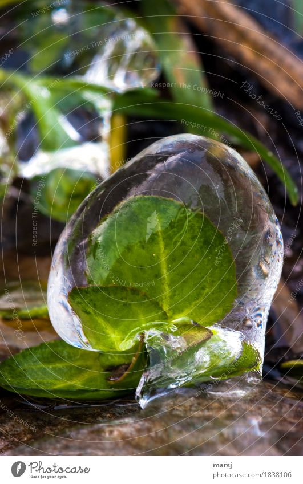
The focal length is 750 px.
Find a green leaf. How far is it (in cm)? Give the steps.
Pixel: (207, 122)
Endpoints: (120, 94), (297, 187)
Span in the image = √((297 - 120)² + (187 - 94)²) = 200 px
True span ≈ 4.5 cm
Distance = focal length · true span / span in the image = 750 · 4.5 / 200 = 16.9 cm
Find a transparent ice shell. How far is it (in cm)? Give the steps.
Pixel: (228, 214)
Endpoints: (139, 401), (221, 145)
Span in the image = √((221 - 139)² + (401 - 145)²) = 269 px
True span ≈ 3.9 cm
Distance = focal length · true span / span in the image = 750 · 3.9 / 269 = 10.9 cm
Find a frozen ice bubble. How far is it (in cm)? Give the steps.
Pixel: (171, 264)
Endpoints: (139, 401), (214, 141)
Span in the image = √((214 - 139)² + (401 - 141)²) = 271 px
True span ≈ 3.9 cm
Distance = focal length · true span / span in the image = 750 · 3.9 / 271 = 10.8 cm
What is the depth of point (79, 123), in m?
0.211
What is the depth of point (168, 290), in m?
0.105
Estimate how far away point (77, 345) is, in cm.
10.9
